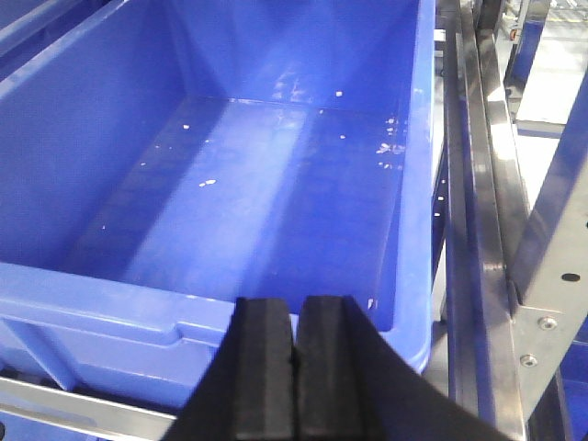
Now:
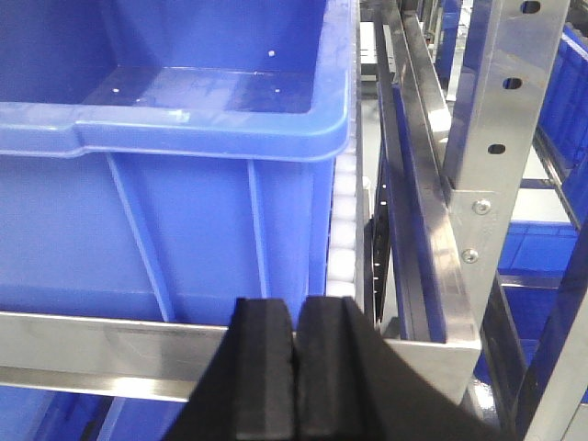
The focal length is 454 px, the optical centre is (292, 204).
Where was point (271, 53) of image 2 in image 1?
[339, 94]
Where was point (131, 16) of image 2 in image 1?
[204, 52]
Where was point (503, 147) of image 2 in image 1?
[577, 276]
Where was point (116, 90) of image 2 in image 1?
[186, 126]
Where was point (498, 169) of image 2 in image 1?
[569, 294]
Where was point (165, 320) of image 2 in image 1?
hidden
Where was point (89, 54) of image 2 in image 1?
[163, 92]
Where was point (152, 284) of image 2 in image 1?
hidden
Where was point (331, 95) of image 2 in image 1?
[414, 299]
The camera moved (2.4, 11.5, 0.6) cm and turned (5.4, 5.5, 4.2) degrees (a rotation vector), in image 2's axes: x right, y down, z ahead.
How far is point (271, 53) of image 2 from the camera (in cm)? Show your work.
Match in image 1: (339, 94)
Lens distortion: small
With the camera's turn undone = (339, 94) rotated by (-5.4, -5.5, -4.2) degrees = (288, 137)
Shift in y = 137 − 53 = 84 px
Pixels from centre = 137 − 204 = -67 px
Depth = (focal length × move down − pixels from centre × move ahead) / shift = (454 × 11.5 − (-67) × 0.6) / 84 = (5221 − (-40.2)) / 84 = 5261.2 / 84 = 62.6 cm
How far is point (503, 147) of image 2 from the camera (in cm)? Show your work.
Match in image 1: (577, 276)
Lens distortion: small
With the camera's turn undone = (577, 276) rotated by (-5.4, -5.5, -4.2) degrees = (529, 297)
Shift in y = 297 − 147 = 150 px
Pixels from centre = 297 − 204 = 93 px
Depth = (focal length × move down − pixels from centre × move ahead) / shift = (454 × 11.5 − 93 × 0.6) / 150 = (5221 − 55.8) / 150 = 5165.2 / 150 = 34.4 cm
